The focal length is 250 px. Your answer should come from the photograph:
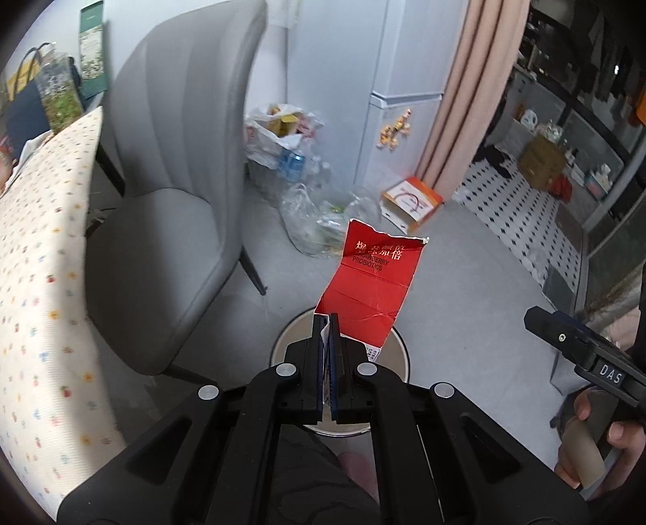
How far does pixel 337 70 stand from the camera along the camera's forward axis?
26.85 inches

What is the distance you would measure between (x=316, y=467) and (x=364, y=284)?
26.2 cm

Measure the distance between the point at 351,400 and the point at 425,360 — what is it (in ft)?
2.889

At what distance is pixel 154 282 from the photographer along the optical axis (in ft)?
1.361

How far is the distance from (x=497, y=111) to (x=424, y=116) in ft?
3.168

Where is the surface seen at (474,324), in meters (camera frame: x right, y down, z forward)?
(0.639, 0.278, 0.877)

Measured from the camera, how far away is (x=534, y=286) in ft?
3.286

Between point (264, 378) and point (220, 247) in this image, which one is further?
point (220, 247)

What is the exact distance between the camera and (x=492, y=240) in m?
1.150

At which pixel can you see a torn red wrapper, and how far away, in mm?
(373, 275), 139 mm

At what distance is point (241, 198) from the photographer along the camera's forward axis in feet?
1.352

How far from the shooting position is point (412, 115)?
789mm

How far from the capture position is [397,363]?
42.1cm

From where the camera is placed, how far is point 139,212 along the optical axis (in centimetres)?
50.7

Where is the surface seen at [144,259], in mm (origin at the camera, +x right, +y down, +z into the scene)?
(-387, 2, 439)

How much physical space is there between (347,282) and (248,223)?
1.001m

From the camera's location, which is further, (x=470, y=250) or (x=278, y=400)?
(x=470, y=250)

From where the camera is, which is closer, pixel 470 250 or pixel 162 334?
pixel 162 334
